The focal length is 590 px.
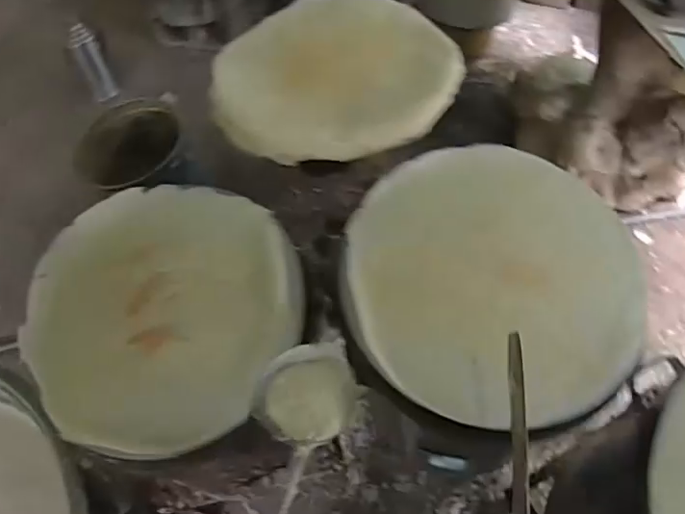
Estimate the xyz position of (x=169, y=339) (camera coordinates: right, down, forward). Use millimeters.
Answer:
(-207, 95, 683)

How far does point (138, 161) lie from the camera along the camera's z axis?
148.6 centimetres

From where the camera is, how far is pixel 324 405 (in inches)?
21.07

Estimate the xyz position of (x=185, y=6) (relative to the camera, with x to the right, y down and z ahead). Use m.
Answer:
(-0.601, -0.971, 2.068)

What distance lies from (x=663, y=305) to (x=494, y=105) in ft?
3.162

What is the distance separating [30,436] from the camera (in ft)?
2.360

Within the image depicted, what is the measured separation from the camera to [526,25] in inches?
91.64

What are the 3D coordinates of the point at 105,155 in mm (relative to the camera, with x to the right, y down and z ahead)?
(-616, -277, 1445)

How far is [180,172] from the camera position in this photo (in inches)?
54.06

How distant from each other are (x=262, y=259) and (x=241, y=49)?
15.39 inches

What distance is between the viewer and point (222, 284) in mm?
725

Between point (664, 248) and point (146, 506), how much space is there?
165.8cm

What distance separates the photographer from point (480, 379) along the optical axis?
63.8cm

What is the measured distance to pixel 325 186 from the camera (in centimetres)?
108.2

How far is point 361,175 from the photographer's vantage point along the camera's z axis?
103.3 centimetres
